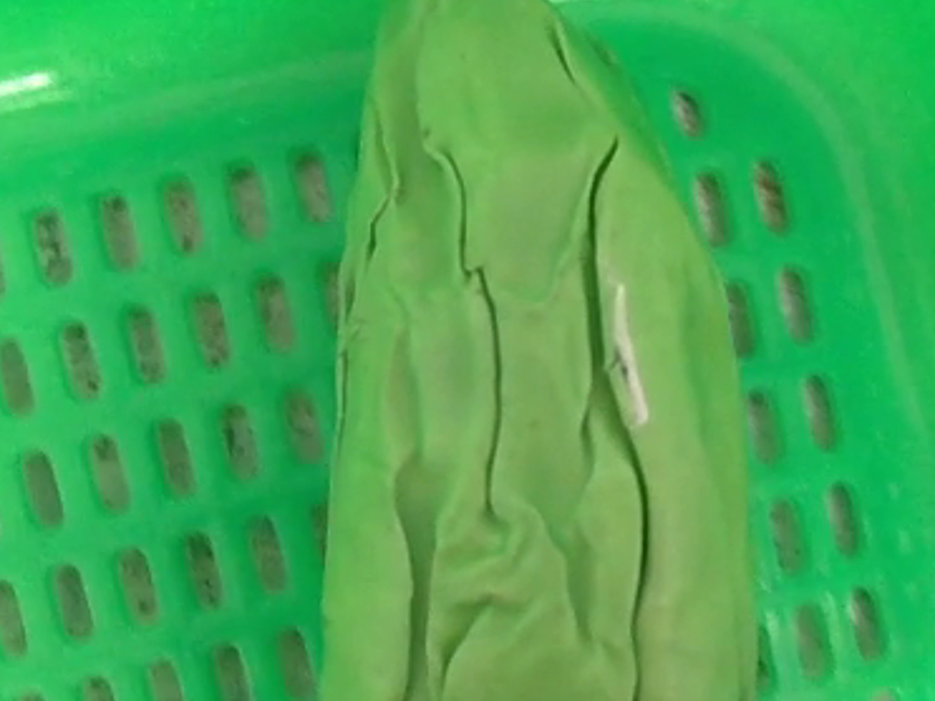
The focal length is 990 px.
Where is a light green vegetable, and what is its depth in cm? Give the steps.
Pixel: (533, 450)
Opposite edges: (331, 487), (747, 487)
Size in pixels = 747 - 331 = 416 px
Physical size ~ 3.4 cm
Distance = focal length * physical size / size in pixels = 990 * 3.4 / 416 = 8.1 cm
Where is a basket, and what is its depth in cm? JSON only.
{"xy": [3, 450], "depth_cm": 13.6}
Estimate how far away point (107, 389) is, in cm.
13.7
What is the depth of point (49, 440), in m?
0.137
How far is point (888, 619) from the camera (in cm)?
14.8
